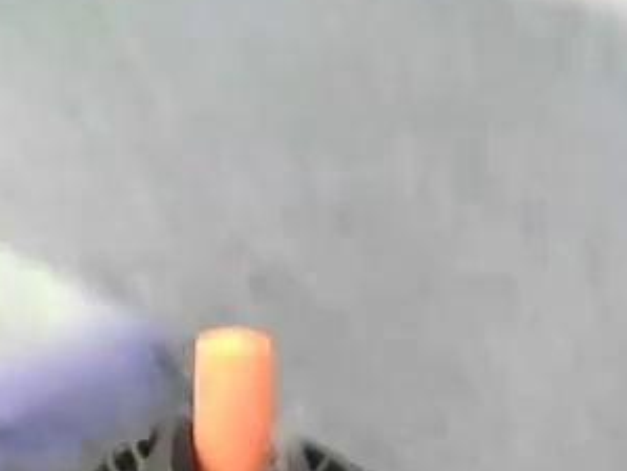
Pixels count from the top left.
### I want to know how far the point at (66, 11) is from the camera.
437 millimeters

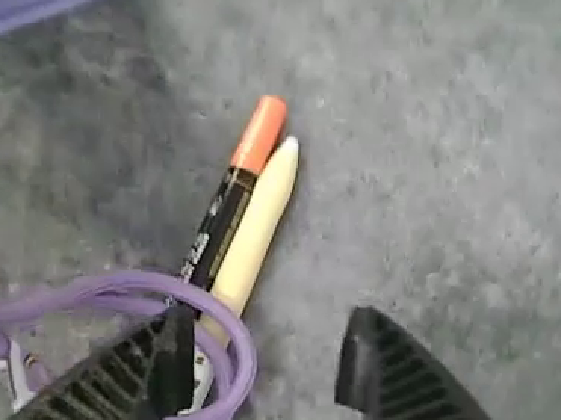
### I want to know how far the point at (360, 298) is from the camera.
207 millimeters

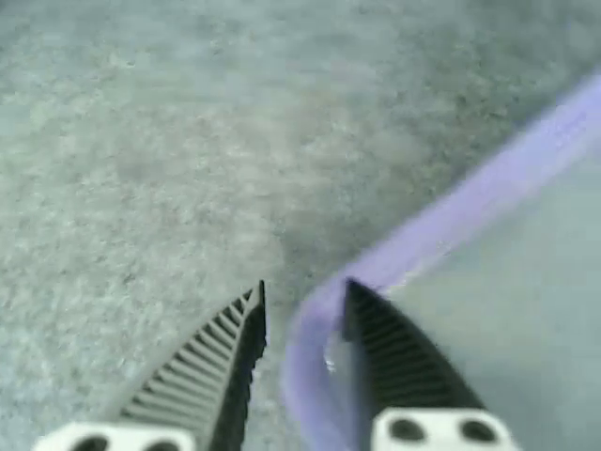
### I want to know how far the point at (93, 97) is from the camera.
150 millimeters

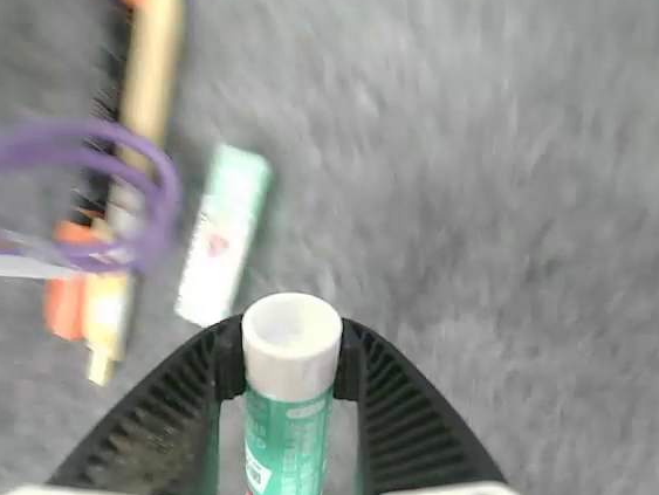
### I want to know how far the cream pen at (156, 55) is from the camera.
183 millimeters

